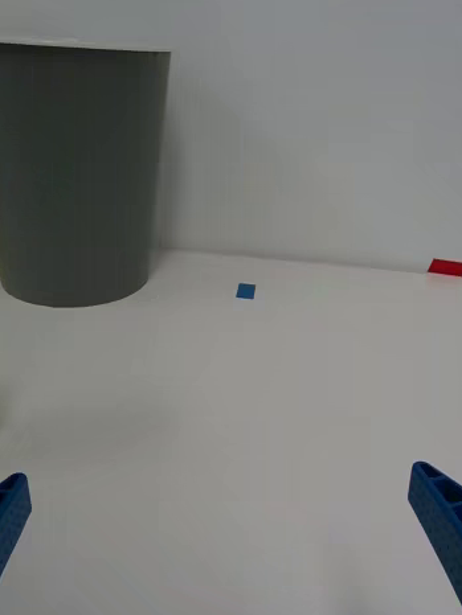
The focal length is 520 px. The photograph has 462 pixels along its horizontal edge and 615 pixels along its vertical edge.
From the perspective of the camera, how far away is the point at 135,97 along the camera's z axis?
43.9 centimetres

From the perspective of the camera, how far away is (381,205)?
0.630 metres

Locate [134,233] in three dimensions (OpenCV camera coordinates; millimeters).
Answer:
(-94, -72, 510)

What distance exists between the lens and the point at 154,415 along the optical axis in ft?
1.204

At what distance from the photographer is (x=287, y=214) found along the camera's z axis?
641mm

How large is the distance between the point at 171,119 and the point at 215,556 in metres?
0.479

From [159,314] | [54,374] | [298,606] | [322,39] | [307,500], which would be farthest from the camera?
[322,39]

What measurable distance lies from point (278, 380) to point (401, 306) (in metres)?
0.218

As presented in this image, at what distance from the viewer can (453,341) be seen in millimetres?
505

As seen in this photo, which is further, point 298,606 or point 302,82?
point 302,82

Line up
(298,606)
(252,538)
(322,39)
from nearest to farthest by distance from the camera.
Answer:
(298,606) < (252,538) < (322,39)

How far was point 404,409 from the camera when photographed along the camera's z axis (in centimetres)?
39.8

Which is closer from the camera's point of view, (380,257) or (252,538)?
(252,538)

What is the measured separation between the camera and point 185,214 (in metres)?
0.648

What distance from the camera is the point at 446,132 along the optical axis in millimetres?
588

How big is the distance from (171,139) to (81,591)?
0.493m

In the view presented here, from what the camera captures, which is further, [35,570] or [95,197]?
[95,197]

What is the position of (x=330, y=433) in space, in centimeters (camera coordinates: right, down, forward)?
(7.0, 8.9, 36.6)

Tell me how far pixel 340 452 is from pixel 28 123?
34.5 cm

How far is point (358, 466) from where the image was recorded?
0.337 m

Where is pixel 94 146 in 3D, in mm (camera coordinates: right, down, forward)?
(-114, -135, 438)

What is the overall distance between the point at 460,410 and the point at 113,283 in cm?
33.2

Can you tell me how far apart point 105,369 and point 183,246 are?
0.287 metres
